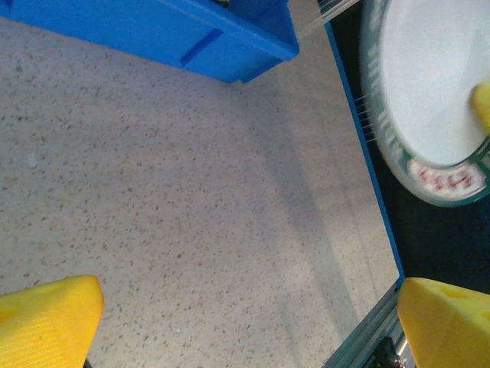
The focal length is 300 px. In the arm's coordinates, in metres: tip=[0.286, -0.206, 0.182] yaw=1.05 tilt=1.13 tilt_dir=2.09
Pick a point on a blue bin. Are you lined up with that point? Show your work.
Blue bin: at (233, 44)
Spot straight below the gripper: (67, 304)
Error right in the image ≈ 0.070 m
Error up in the image ≈ 0.240 m
Image right, in the arm's axes = (cos(yaw), sin(yaw)) = (cos(1.05), sin(1.05)) = (0.498, 0.867)
Image up, in the arm's axes = (-sin(yaw), cos(yaw)) = (-0.867, 0.498)
Move = error right × image right + error up × image up = 0.070 × (0.498, 0.867) + 0.240 × (-0.867, 0.498) = (-0.173, 0.180) m
Goal = tip + move = (0.286, -0.206) + (-0.173, 0.180) = (0.113, -0.026) m
Distance to move = √((-0.173)² + 0.180²) = 0.250 m
Lined up (within 0.02 m)? 0.250 ≥ 0.02, so no
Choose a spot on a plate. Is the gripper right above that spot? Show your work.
Plate: at (426, 49)
Spot straight below the gripper: (67, 304)
Error right in the image ≈ 0.099 m
Error up in the image ≈ 0.145 m
Image right, in the arm's axes = (cos(yaw), sin(yaw)) = (cos(1.05), sin(1.05)) = (0.498, 0.867)
Image up, in the arm's axes = (-sin(yaw), cos(yaw)) = (-0.867, 0.498)
Move = error right × image right + error up × image up = 0.099 × (0.498, 0.867) + 0.145 × (-0.867, 0.498) = (-0.076, 0.158) m
Goal = tip + move = (0.286, -0.206) + (-0.076, 0.158) = (0.210, -0.048) m
Distance to move = √((-0.076)² + 0.158²) = 0.175 m
Lined up (within 0.02 m)? 0.175 ≥ 0.02, so no
